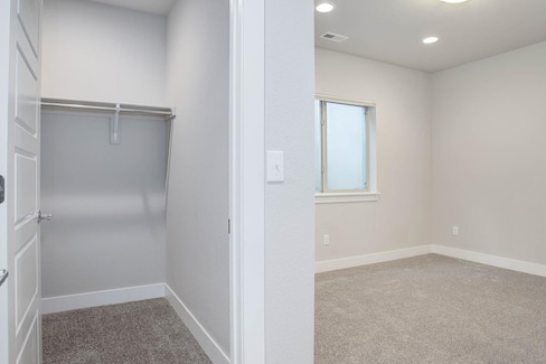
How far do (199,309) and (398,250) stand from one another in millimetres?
3211

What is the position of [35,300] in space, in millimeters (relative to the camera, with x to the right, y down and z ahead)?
(-1101, 548, 1639)

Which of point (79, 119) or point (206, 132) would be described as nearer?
point (206, 132)

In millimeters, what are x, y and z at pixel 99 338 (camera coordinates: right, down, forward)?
(-1169, 1051, 2380)

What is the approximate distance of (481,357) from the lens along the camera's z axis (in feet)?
7.03

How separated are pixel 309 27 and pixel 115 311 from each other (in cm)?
262

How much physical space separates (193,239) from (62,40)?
6.43ft

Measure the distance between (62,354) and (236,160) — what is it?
1.82 m

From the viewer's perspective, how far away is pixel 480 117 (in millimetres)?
4384

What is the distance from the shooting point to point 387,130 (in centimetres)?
457

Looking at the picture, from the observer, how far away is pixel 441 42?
3.80m

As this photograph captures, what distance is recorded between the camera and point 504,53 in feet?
13.5

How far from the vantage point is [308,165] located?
1448mm

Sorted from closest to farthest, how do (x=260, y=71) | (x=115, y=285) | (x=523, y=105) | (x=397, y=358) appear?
(x=260, y=71) < (x=397, y=358) < (x=115, y=285) < (x=523, y=105)

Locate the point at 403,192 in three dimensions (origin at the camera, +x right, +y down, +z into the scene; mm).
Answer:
(1773, 135, 4746)

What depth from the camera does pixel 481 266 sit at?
4272 millimetres

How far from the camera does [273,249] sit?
4.53 ft

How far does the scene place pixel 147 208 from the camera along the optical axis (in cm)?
320

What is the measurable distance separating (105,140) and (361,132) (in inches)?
121

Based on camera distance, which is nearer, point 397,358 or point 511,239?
point 397,358

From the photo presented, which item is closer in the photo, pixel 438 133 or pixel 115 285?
pixel 115 285

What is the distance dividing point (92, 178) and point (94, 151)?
23 cm

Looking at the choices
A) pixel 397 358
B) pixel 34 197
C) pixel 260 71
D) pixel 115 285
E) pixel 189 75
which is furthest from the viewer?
pixel 115 285
